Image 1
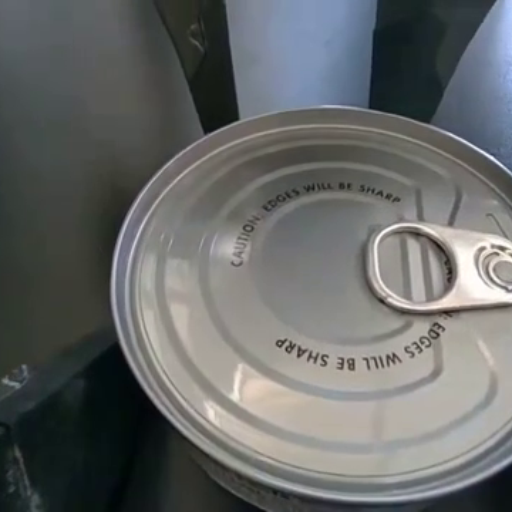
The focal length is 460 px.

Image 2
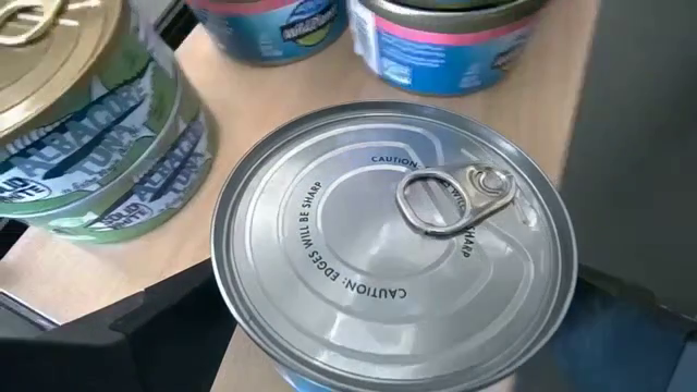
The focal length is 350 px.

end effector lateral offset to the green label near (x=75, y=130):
left: 8.7 cm
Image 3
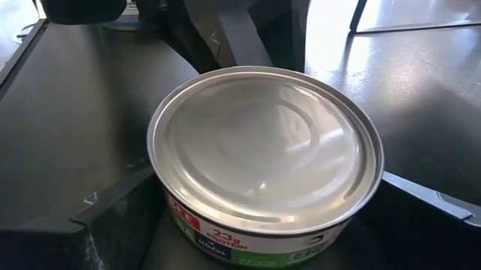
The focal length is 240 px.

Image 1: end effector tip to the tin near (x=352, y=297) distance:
2.7 cm
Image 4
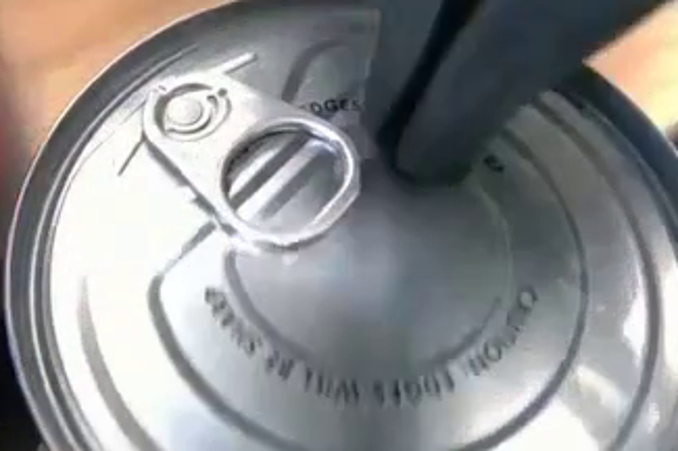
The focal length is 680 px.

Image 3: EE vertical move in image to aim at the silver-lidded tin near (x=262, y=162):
up
